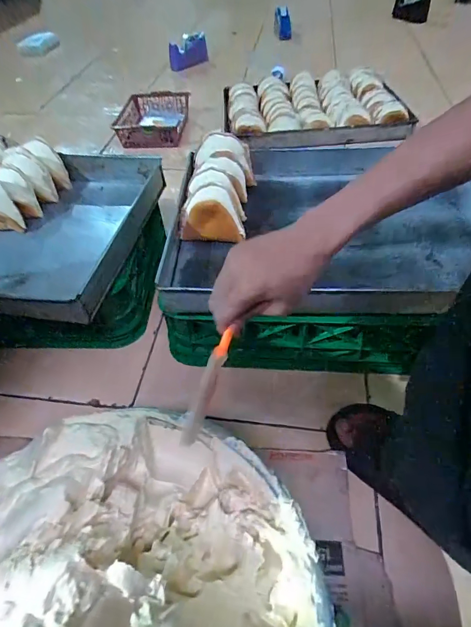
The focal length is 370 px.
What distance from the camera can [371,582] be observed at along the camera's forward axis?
477mm

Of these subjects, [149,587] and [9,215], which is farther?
[9,215]

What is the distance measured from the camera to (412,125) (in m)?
1.216

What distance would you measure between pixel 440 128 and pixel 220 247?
414mm

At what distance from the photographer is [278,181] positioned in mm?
809

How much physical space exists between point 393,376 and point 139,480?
46.5cm

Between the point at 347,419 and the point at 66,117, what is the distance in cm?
163.0

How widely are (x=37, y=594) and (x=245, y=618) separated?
190mm

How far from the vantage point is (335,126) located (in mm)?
1202

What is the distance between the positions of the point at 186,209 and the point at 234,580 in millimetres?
554

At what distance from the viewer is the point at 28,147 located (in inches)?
30.68

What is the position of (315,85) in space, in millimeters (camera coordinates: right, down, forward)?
(307, -880, 1436)

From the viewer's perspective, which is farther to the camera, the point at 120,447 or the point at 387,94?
the point at 387,94

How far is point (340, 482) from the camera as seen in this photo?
54.1cm

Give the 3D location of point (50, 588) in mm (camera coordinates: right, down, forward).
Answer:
(-134, 199, 269)

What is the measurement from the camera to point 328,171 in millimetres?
801

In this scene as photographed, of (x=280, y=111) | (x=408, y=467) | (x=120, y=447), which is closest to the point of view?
(x=120, y=447)

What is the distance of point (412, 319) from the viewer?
1.871ft

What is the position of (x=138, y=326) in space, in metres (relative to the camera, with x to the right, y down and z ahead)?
(-0.192, 0.026, 0.734)

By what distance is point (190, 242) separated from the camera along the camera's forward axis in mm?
692

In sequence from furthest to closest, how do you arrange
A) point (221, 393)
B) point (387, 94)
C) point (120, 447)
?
point (387, 94) > point (221, 393) > point (120, 447)

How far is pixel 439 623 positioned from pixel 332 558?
5.31 inches

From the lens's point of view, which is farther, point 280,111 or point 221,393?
point 280,111
